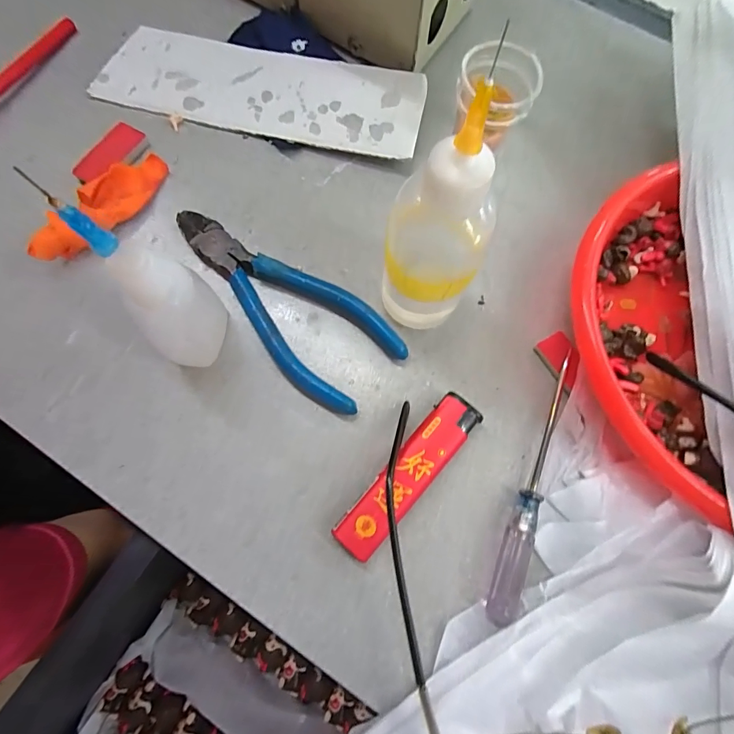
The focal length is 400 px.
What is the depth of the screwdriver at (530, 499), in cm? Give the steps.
Edge pixels: (567, 354), (506, 626)
Physical size parallel to the image plane ~ 12.1 cm
Size in the image = sqrt((567 - 506)**2 + (626 - 354)**2) = 279 px
Distance = focal length * physical size / size in the image = 400 * 12.1 / 279 = 17.3 cm
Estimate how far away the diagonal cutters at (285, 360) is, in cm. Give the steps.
Edge pixels: (177, 213), (406, 357)
Physical size parallel to the image plane ~ 13.0 cm
Size in the image = sqrt((406 - 177)**2 + (357 - 213)**2) = 271 px
Distance = focal length * physical size / size in the image = 400 * 13.0 / 271 = 19.2 cm
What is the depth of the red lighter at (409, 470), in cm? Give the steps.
Edge pixels: (467, 403), (345, 550)
Physical size parallel to the image plane ~ 8.1 cm
Size in the image = sqrt((467 - 345)**2 + (550 - 403)**2) = 191 px
Distance = focal length * physical size / size in the image = 400 * 8.1 / 191 = 17.0 cm
